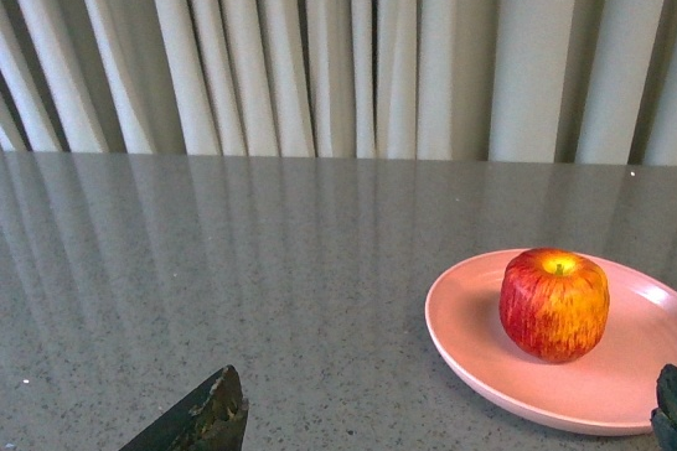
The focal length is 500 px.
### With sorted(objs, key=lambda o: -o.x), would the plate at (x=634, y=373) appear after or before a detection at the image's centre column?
before

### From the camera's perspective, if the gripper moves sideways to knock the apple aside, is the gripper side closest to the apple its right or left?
right

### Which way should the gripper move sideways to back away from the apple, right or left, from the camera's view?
left

